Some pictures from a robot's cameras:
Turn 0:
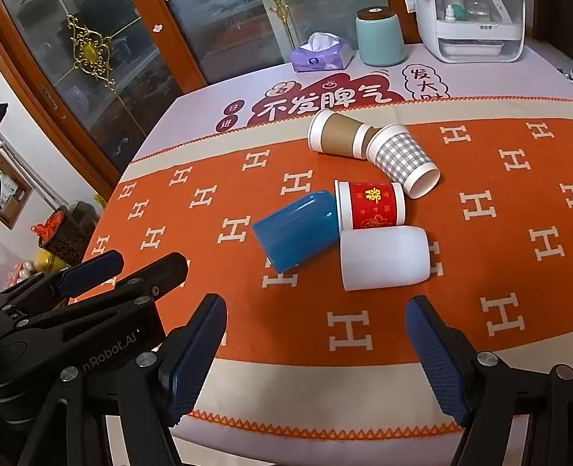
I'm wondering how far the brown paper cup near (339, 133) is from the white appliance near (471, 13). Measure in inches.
18.4

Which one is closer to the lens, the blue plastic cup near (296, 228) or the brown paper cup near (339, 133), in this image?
blue plastic cup

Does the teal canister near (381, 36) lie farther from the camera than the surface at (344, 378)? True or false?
true

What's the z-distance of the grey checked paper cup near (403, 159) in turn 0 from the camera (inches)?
13.3

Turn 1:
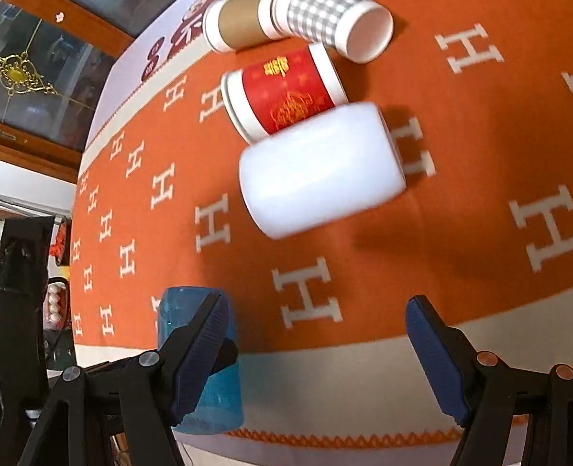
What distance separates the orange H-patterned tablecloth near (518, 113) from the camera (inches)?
5.6

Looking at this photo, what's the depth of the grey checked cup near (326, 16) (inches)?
6.9

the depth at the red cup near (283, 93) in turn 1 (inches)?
7.3

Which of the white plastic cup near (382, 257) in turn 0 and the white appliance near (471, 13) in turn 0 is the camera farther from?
white appliance

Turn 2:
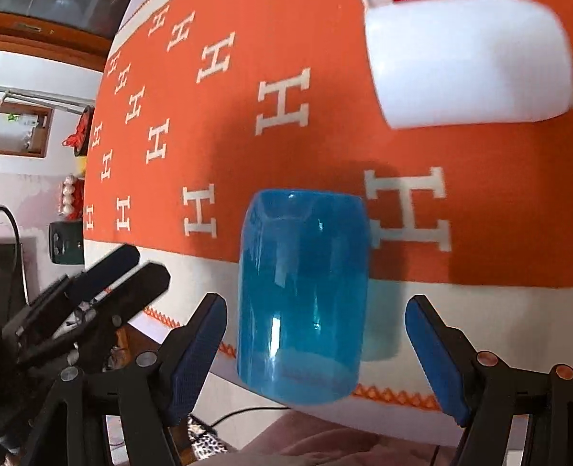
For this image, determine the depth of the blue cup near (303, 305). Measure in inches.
5.0

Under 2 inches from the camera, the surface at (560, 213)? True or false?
false

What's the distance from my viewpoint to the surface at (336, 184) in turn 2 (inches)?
7.0

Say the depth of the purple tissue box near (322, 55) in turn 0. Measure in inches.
24.3

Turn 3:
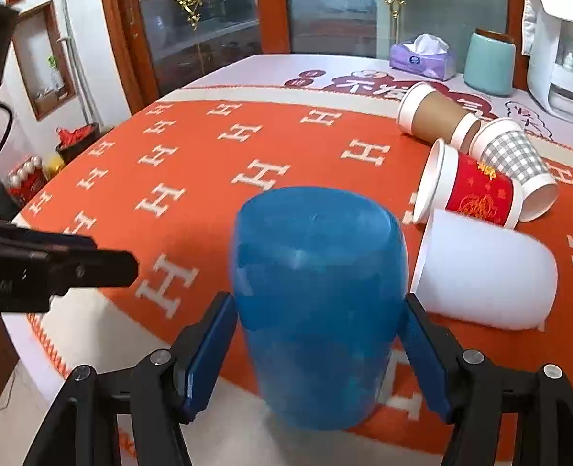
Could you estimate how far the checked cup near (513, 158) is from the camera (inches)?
7.8

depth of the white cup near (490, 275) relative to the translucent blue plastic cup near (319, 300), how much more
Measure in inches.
1.7

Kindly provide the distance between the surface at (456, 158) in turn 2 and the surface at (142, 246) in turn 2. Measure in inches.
12.9

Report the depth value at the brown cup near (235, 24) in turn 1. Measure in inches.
9.8

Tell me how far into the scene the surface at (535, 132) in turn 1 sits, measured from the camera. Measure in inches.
5.3

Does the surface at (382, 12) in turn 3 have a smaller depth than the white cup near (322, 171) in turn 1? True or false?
false

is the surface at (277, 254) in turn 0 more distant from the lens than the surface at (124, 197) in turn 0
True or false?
false

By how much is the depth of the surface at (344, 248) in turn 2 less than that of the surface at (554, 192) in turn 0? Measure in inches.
6.2

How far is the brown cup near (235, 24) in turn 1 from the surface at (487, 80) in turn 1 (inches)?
9.7

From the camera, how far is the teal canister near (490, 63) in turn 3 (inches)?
16.2

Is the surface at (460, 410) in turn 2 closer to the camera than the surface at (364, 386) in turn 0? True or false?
true

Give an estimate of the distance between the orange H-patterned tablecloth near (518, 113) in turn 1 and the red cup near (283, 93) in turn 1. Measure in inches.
6.6

